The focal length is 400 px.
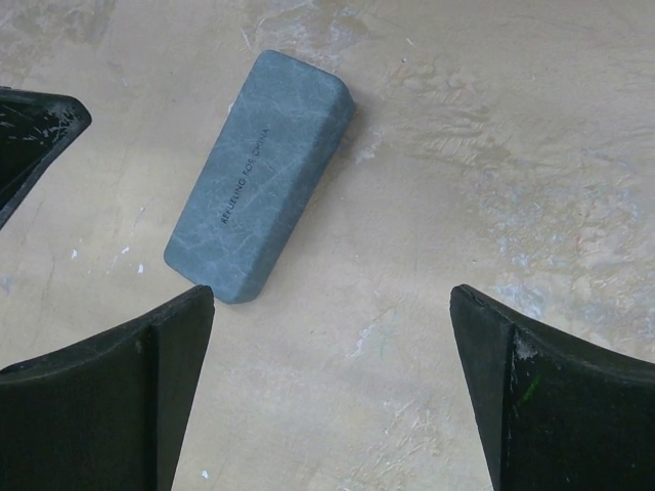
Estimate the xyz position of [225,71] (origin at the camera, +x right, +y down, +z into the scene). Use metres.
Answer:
(-0.083, -0.138, 0.305)

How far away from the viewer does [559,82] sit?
23.9 cm

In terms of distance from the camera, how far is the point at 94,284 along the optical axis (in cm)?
33.5

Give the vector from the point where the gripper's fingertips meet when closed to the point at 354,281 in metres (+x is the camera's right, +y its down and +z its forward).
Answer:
(0.015, 0.005, 0.121)

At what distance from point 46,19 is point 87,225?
19.6 centimetres

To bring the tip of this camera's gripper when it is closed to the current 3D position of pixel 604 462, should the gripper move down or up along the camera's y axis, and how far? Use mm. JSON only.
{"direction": "down", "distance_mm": 20}

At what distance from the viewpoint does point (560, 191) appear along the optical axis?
23.7 cm

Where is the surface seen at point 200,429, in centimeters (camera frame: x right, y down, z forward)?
(-10.1, 13.4, 30.1)

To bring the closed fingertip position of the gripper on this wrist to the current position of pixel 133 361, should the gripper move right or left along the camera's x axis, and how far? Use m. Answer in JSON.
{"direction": "left", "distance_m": 0.045}

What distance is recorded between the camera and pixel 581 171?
0.234 meters

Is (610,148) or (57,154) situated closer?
(57,154)

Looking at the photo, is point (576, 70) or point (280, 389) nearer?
point (576, 70)

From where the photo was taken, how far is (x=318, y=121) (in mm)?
245

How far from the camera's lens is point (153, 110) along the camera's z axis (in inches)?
12.74

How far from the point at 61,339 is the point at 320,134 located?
0.287 metres

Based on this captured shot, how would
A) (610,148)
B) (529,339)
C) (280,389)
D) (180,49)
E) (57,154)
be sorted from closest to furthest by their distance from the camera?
(529,339), (57,154), (610,148), (280,389), (180,49)

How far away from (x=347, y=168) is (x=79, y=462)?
230 millimetres

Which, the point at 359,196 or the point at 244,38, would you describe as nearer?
the point at 359,196

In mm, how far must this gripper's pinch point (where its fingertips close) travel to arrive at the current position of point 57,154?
126

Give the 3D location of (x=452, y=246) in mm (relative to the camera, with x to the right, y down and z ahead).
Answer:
(75, -3, 253)

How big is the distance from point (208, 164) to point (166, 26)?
0.481 feet

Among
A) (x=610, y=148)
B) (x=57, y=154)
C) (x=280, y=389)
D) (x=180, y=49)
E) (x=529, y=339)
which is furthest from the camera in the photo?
(x=180, y=49)

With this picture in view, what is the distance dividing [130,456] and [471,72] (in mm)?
265

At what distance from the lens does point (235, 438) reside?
0.959ft

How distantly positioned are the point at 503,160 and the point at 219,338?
0.757 feet

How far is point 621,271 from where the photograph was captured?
8.90 inches

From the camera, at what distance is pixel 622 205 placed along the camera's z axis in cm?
22.7
